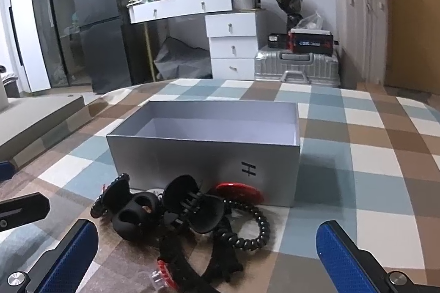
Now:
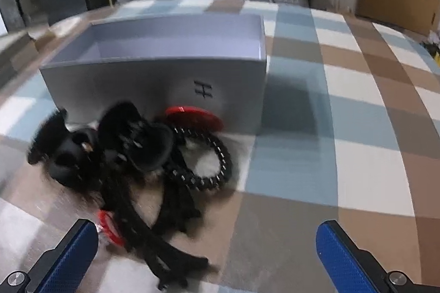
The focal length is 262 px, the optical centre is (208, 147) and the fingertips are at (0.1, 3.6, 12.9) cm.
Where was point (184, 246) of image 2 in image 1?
[227, 292]
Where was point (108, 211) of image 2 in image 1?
[164, 262]
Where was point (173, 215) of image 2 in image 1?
[220, 268]
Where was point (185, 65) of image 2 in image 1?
[234, 148]
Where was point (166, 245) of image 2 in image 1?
[212, 289]
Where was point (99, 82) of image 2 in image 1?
[158, 155]
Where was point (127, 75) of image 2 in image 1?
[184, 152]
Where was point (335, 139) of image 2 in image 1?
[357, 209]
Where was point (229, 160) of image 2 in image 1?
[267, 227]
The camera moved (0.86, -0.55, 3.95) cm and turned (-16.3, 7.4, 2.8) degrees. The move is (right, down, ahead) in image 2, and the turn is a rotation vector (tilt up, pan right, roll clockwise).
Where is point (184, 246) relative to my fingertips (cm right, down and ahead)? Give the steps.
In image 1: (227, 292)
Lens distortion: too large to triangulate
Estimated depth ≈ 14.2 cm
Right of the camera ≈ -1.4 cm
Down from the camera ≈ 5.7 cm
Offset = (right, down, depth) - fingertips = (-1.4, 5.7, 14.2) - (0.1, 3.6, 12.9) = (-1.5, 2.1, 1.3) cm
Between the fingers? no
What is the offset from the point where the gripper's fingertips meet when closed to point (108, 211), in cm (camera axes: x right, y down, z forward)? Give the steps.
In image 1: (164, 262)
Lens distortion: too large to triangulate
Estimated depth ≈ 14.7 cm
Right of the camera ≈ -6.1 cm
Down from the camera ≈ 3.9 cm
Offset = (right, down, depth) - fingertips = (-6.1, 3.9, 14.7) - (0.1, 3.6, 12.9) = (-6.2, 0.3, 1.8) cm
Between the fingers? no
